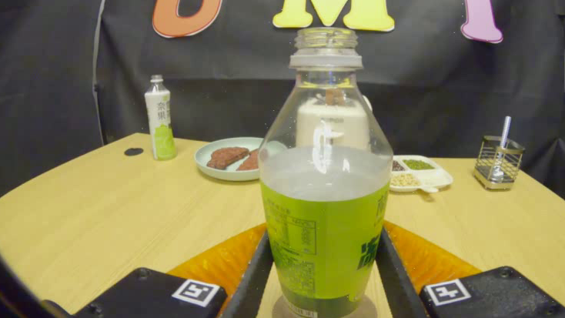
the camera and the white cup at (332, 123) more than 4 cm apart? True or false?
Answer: True.
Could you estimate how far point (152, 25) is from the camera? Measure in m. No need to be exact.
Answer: It's roughly 0.64 m from the lens.
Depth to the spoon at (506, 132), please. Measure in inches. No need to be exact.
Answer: That's 14 in.
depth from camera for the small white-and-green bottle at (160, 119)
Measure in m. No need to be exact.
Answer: Around 0.51 m.
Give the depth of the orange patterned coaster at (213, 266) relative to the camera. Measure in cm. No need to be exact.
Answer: I'd estimate 11 cm.
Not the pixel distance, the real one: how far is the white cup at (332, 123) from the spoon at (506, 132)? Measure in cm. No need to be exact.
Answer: Looks like 51 cm.
